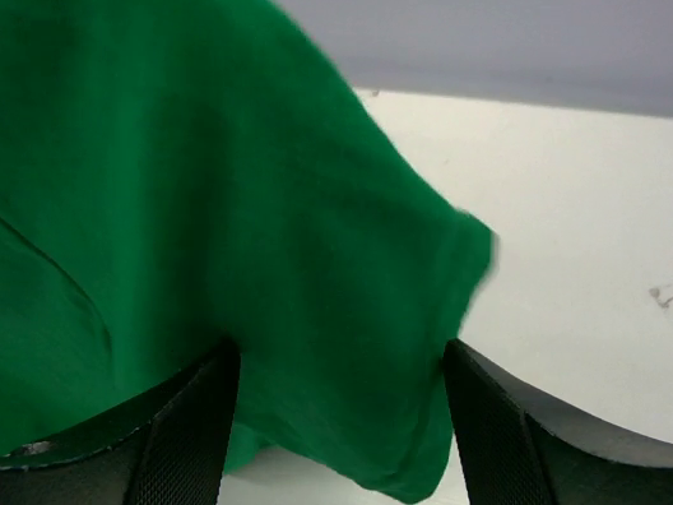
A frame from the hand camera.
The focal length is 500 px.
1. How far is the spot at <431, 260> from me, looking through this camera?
about 13.1 cm
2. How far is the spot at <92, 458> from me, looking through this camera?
about 6.7 cm
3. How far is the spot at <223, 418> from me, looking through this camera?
about 12.9 cm
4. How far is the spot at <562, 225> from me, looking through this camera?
about 53.6 cm
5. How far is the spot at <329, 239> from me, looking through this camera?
about 12.5 cm
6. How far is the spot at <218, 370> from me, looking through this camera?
about 12.6 cm
